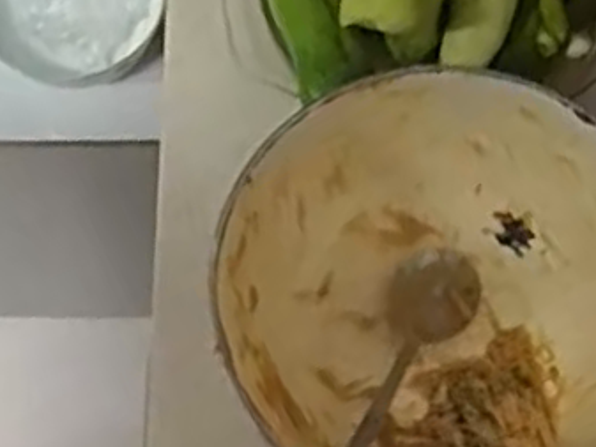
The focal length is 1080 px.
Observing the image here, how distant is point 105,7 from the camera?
2.146ft

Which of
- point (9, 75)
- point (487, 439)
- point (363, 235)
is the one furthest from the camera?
point (9, 75)

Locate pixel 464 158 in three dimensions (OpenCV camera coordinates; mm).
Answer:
(84, -33, 546)

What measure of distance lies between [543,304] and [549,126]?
0.09 meters

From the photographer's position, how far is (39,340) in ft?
4.04

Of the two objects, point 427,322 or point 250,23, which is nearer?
point 427,322

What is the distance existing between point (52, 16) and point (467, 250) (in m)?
0.28

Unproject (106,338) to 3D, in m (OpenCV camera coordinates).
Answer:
(-0.217, 0.130, 1.223)

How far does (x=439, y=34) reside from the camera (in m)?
0.56

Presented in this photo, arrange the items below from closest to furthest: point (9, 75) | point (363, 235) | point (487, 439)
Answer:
point (487, 439)
point (363, 235)
point (9, 75)

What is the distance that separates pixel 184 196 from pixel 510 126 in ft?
0.60

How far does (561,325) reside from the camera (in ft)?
1.78

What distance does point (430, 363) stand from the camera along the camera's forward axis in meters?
0.54

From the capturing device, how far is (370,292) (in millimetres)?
552

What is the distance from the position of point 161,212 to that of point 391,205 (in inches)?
4.97

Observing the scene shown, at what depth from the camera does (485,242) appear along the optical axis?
56.2 cm

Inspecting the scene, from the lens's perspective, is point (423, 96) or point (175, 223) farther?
point (175, 223)

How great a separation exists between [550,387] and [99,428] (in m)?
0.79

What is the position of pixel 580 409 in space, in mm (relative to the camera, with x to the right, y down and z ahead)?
(133, 87, 518)

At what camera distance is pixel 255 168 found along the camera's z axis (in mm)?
490

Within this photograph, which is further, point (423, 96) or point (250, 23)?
point (250, 23)

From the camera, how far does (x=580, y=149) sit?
509 mm

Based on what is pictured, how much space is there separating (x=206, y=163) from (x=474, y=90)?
16.6cm
